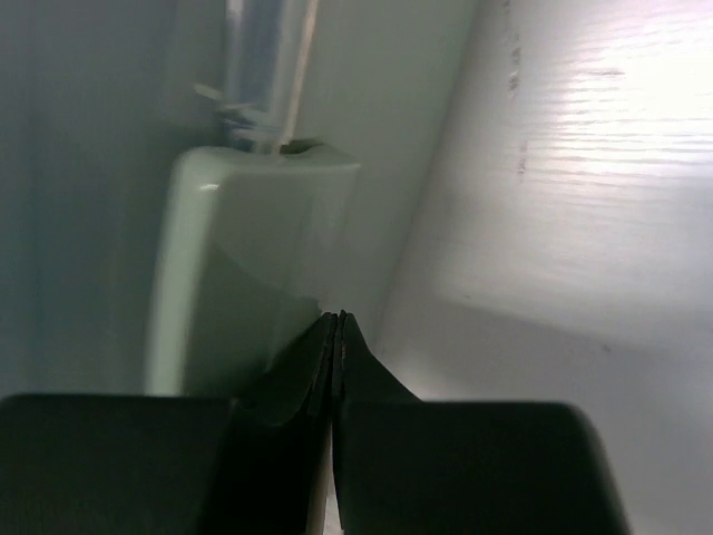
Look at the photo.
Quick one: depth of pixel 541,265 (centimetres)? 17.0 cm.
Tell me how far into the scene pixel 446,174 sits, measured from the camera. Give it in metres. 0.187 m.
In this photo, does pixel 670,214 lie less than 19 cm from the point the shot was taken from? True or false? True.
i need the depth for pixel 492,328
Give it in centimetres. 18.7 cm.
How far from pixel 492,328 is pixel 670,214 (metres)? 0.077 m.
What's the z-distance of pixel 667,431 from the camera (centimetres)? 15.4 cm.
